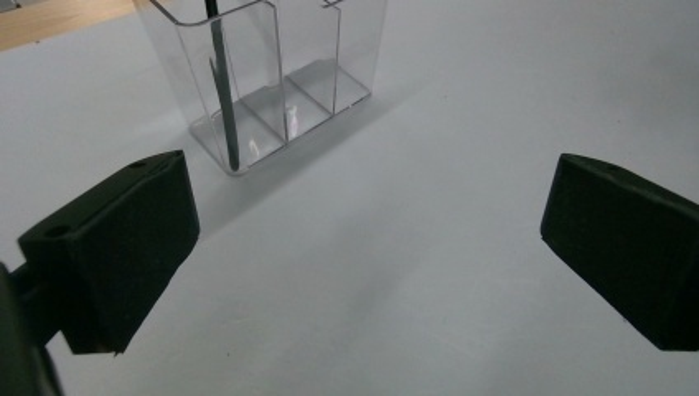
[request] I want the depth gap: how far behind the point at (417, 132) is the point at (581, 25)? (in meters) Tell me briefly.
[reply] Something like 0.096 m.
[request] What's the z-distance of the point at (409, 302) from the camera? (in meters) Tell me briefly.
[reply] I'd estimate 0.188 m.
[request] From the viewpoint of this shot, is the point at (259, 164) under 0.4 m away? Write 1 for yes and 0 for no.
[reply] 1
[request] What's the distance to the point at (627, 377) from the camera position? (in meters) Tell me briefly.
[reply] 0.176 m or so.
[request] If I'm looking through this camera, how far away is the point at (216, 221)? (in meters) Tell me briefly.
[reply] Maybe 0.207 m.
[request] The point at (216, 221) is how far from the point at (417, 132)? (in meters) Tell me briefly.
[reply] Close to 0.149 m.
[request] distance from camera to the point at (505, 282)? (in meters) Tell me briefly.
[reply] 0.199 m.
